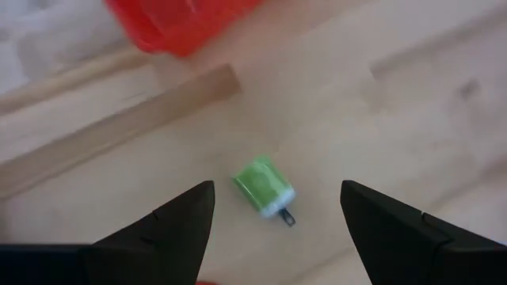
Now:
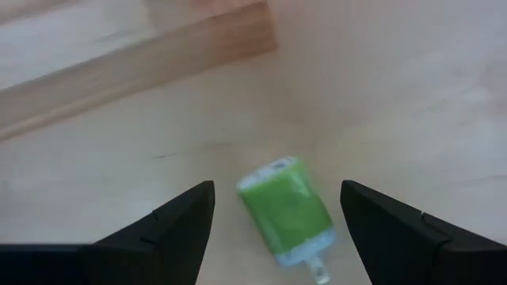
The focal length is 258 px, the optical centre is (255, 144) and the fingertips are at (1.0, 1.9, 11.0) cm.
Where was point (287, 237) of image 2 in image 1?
[264, 198]
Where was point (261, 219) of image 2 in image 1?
[247, 192]
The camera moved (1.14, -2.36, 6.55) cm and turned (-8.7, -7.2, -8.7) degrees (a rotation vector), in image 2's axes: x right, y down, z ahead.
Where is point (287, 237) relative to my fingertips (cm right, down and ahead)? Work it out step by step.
Match in image 1: (264, 198)
Lens distortion: small
Without the rotation = (264, 198) rotated by (8.7, 7.2, 8.7) degrees = (291, 162)
Shift in y = 162 − 237 = -75 px
Pixels from centre = 162 − 144 = 18 px
Depth = (focal length × move down − pixels from centre × move ahead) ÷ shift = (258 × (-2.36) − 18 × 6.55) ÷ (-75) = (-608.88 − 117.9) ÷ (-75) = -726.78 ÷ (-75) = 9.7 cm
Right of the camera = (x − centre x) × depth ÷ focal length = (287 − 255) × 9.7 ÷ 258 = 1.2 cm
Down from the camera = (y − centre y) × depth ÷ focal length = (237 − 144) × 9.7 ÷ 258 = 3.5 cm
From the fingertips = (right, down, depth) − fingertips = (1.2, 3.5, 9.7) − (1.0, 1.9, 11.0) = (0.2, 1.6, -1.3) cm
If I closed now, would that point be between the fingertips? maybe
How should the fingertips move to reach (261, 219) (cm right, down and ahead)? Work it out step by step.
Match in image 1: (247, 192)
Lens distortion: small
Without the rotation = (247, 192) rotated by (8.7, 7.2, 8.7) degrees = (275, 153)
Shift in y = 153 − 219 = -66 px
Pixels from centre = 153 − 144 = 9 px
Depth = (focal length × move down − pixels from centre × move ahead) ÷ shift = (258 × (-2.36) − 9 × 6.55) ÷ (-66) = (-608.88 − 58.95) ÷ (-66) = -667.83 ÷ (-66) = 10.1 cm
Right of the camera = (x − centre x) × depth ÷ focal length = (261 − 255) × 10.1 ÷ 258 = 0.2 cm
Down from the camera = (y − centre y) × depth ÷ focal length = (219 − 144) × 10.1 ÷ 258 = 2.9 cm
From the fingertips = (right, down, depth) − fingertips = (0.2, 2.9, 10.1) − (1.0, 1.9, 11.0) = (-0.8, 1.0, -0.9) cm
If I closed now, would that point be between the fingertips? yes
